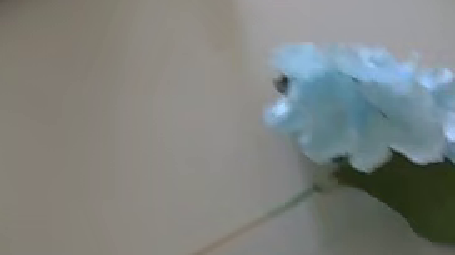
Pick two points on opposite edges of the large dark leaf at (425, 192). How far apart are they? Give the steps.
True size ≈ 5.1 cm
Edge pixels: (406, 220), (447, 160)
Apparent size = √((447 - 406)² + (220 - 160)²) = 73 px
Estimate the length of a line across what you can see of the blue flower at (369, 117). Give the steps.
True size ≈ 8.7 cm
Edge pixels: (361, 170), (380, 48)
Apparent size = √((380 - 361)² + (170 - 48)²) = 123 px
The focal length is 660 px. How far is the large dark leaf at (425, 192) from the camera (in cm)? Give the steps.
Depth = focal length · true size / apparent size = 660 · 5.1 / 73 = 46.1 cm
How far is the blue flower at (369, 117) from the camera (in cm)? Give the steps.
Depth = focal length · true size / apparent size = 660 · 8.7 / 123 = 46.7 cm
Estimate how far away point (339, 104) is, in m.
0.438
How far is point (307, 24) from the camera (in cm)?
59.2
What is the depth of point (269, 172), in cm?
53.1
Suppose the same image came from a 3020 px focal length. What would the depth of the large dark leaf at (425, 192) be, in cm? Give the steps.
Depth = focal length · true size / apparent size = 3020 · 5.1 / 73 = 211.0 cm
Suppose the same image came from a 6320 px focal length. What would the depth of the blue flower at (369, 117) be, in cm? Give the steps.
Depth = focal length · true size / apparent size = 6320 · 8.7 / 123 = 447.0 cm
